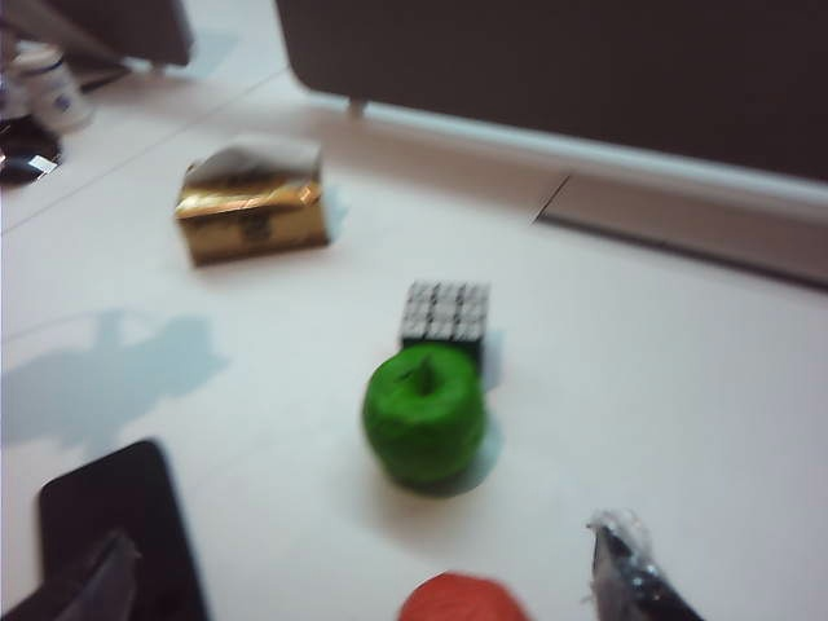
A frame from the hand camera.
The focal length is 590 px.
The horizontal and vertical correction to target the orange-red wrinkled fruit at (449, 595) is 1.9 centimetres to the right and 16.7 centimetres down.
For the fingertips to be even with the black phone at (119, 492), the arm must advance 19.8 centimetres.
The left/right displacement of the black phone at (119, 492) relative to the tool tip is 19.1 centimetres to the left.
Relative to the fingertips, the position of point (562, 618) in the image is lower.
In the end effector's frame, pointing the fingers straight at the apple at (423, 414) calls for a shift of 0.6 centimetres to the right and 14.6 centimetres down.
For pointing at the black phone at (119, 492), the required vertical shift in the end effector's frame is down.
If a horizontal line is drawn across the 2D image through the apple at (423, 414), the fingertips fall below it.
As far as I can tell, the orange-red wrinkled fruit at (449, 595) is 26.6 centimetres from the camera.
